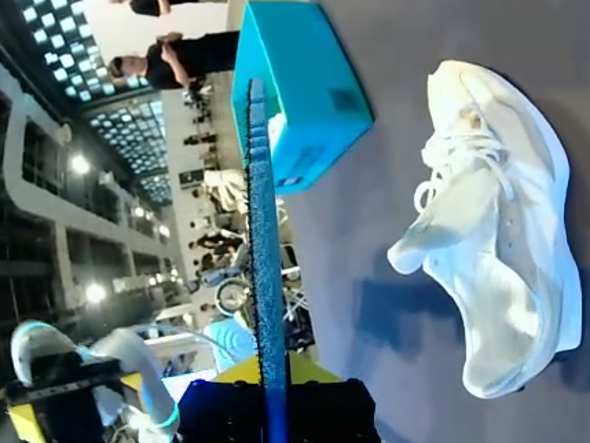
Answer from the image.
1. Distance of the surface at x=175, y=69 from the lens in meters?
Approx. 1.60 m
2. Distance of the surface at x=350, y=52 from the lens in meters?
Approx. 0.42 m
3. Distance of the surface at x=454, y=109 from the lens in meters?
Approx. 0.20 m
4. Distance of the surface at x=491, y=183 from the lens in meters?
Approx. 0.15 m
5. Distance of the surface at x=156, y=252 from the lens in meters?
Approx. 7.27 m
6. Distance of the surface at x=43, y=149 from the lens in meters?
Approx. 4.67 m
